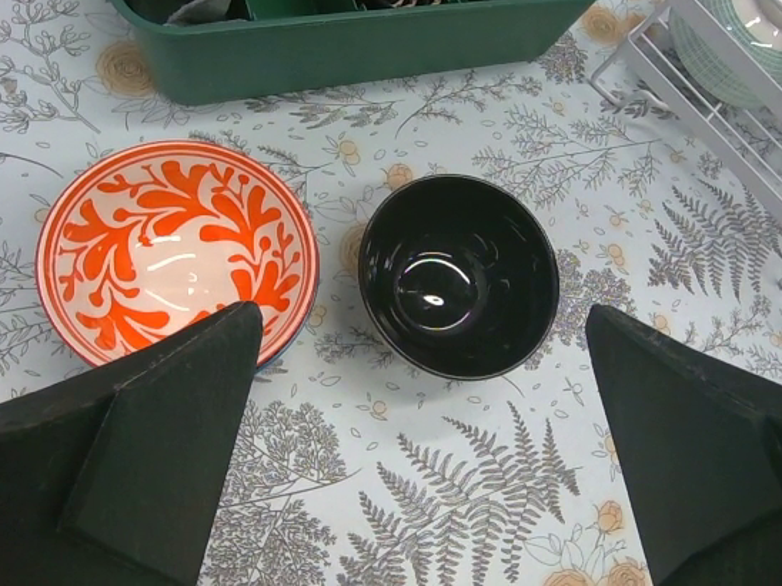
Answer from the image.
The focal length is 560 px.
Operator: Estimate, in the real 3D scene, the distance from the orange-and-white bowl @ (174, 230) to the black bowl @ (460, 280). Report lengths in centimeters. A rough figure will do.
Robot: The orange-and-white bowl @ (174, 230) and the black bowl @ (460, 280) sit about 16 cm from each other.
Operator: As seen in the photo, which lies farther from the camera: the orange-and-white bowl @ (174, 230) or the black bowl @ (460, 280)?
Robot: Between the orange-and-white bowl @ (174, 230) and the black bowl @ (460, 280), the greater distance from the camera belongs to the black bowl.
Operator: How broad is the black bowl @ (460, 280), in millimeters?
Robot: The width across the black bowl @ (460, 280) works out to 110 mm.
